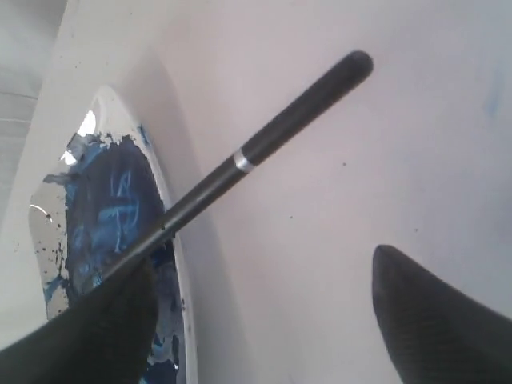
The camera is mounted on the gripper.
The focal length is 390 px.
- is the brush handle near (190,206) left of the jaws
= yes
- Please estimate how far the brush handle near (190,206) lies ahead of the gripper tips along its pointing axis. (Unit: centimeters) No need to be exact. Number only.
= 6
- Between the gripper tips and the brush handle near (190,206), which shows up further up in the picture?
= the brush handle near (190,206)
